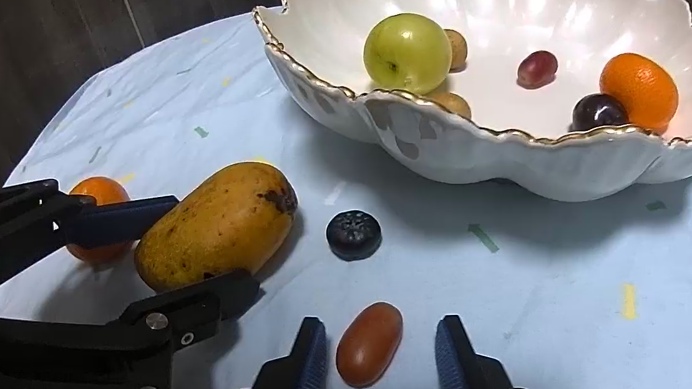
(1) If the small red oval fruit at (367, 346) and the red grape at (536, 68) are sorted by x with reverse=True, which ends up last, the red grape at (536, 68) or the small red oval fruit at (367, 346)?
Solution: the small red oval fruit
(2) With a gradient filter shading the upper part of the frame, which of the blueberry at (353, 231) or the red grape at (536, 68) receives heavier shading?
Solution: the red grape
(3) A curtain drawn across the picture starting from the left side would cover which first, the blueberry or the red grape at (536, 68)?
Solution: the blueberry
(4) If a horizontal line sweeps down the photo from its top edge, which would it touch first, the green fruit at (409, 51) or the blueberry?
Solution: the green fruit
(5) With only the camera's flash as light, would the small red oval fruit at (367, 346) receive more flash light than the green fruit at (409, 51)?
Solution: yes
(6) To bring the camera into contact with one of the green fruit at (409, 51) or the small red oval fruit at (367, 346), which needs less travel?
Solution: the small red oval fruit
